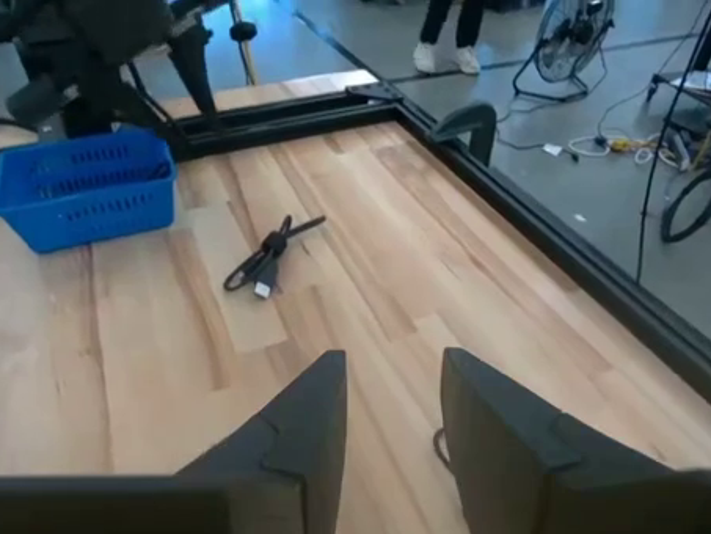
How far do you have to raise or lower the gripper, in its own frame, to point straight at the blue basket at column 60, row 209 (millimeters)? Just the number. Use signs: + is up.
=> -37
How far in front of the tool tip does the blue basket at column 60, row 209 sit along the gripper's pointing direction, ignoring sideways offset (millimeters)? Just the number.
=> 330
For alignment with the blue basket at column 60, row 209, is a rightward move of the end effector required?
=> No
